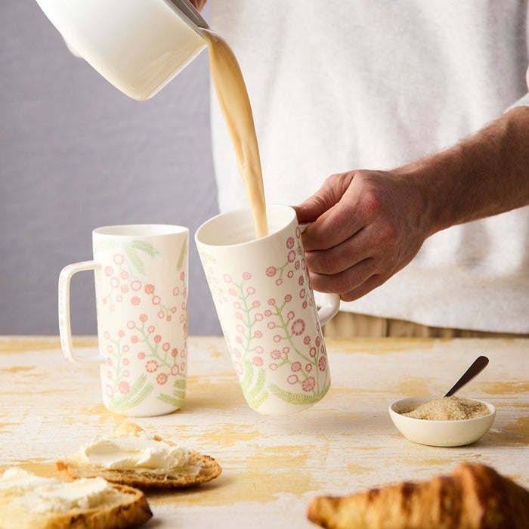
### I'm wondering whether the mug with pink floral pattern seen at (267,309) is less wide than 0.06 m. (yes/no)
no

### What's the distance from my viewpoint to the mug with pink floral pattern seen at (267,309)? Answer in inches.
32.1 in

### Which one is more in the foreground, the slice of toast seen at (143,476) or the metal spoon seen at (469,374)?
the slice of toast

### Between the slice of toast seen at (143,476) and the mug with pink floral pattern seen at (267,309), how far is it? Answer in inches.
5.8 in

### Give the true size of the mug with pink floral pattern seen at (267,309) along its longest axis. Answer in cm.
15.1 cm

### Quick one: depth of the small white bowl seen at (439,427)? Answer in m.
0.816 m

